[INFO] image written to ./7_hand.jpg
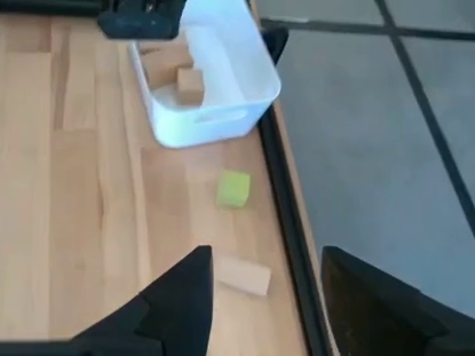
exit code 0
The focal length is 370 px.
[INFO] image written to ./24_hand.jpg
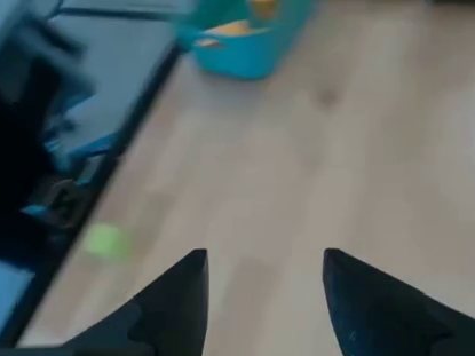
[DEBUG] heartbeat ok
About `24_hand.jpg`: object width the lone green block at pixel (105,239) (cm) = 4.3
